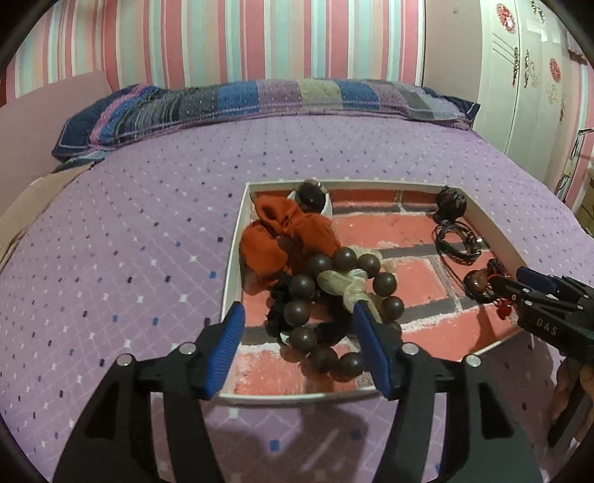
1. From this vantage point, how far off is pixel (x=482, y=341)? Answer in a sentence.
Along the camera's viewing axis, pixel (x=482, y=341) is 14.6 cm out.
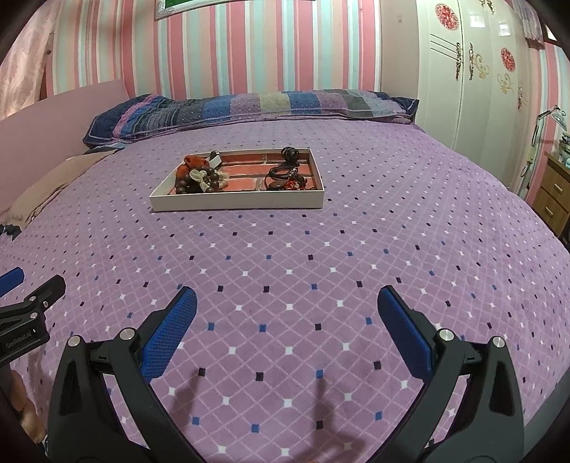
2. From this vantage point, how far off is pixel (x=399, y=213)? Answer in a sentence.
Along the camera's viewing axis, pixel (x=399, y=213) is 35.4 cm out.
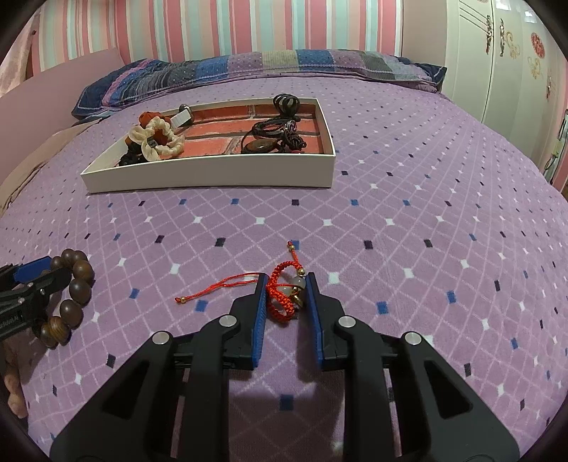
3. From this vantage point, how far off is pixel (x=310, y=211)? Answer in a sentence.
Along the camera's viewing axis, pixel (x=310, y=211) is 17.8 cm out.
